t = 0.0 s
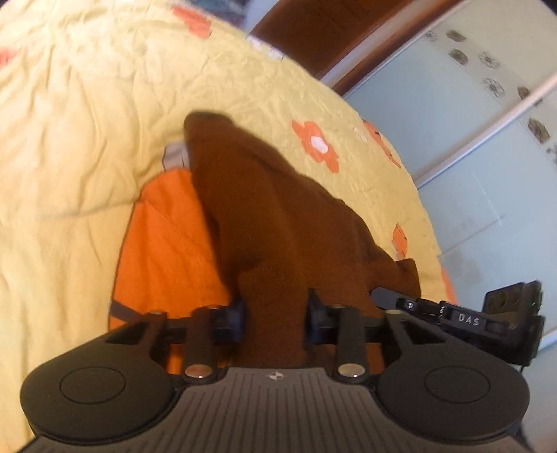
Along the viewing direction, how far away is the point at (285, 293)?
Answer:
12.7 cm
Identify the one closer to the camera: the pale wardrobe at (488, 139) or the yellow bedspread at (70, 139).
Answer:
the yellow bedspread
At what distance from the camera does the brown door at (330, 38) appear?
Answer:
195.6 cm
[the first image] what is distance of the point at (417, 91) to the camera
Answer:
98.3 cm
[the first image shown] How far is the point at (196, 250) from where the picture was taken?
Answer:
14.3 cm
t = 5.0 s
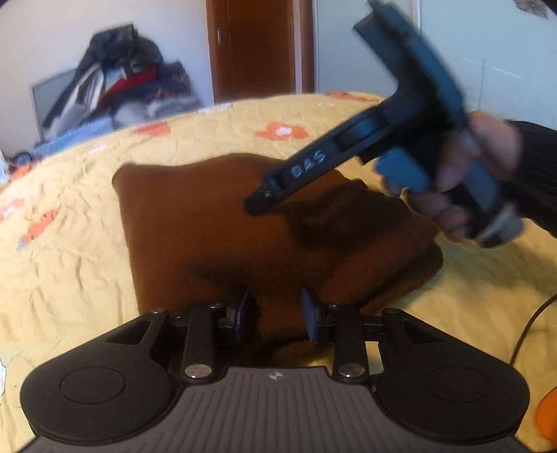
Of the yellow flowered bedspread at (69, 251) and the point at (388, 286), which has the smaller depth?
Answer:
the point at (388, 286)
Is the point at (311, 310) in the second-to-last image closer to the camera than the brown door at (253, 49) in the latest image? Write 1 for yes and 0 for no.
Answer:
1
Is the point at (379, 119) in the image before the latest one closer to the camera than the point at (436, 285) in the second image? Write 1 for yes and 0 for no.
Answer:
0
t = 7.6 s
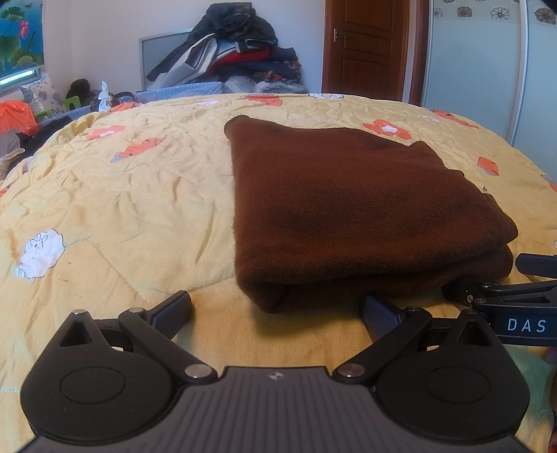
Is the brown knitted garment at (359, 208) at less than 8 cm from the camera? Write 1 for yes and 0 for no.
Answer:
0
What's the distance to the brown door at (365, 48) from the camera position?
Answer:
197.7 cm
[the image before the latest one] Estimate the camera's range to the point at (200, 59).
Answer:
195.0 cm
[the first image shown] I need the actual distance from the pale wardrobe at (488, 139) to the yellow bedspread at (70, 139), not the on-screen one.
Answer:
112.4 cm
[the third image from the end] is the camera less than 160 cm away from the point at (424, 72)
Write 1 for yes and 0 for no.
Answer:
1
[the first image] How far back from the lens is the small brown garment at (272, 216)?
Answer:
15.5 cm
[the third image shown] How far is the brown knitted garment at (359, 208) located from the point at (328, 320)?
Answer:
6.9 cm
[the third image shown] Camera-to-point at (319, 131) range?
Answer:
28.4 cm
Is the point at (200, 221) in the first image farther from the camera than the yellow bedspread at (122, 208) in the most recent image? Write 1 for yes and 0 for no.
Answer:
0
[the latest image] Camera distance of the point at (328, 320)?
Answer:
13.5 cm
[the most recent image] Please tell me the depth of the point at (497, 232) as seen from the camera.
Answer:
12.3 cm
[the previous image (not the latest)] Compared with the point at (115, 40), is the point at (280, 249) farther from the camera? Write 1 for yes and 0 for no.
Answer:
0
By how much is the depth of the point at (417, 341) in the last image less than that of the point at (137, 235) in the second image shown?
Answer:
9.9 cm
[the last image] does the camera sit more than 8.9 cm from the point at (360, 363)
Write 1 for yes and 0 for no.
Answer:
0
